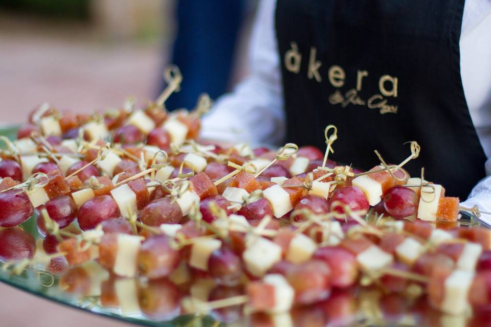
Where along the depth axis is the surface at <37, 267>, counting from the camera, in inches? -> The camera is 21.0 in from the surface at <37, 267>.
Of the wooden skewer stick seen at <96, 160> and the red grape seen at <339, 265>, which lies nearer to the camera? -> The red grape.
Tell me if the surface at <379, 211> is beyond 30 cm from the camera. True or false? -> true
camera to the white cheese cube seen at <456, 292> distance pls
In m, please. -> 0.479 m, roughly.
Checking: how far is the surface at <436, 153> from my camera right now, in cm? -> Around 73.4 cm.
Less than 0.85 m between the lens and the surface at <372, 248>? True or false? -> true
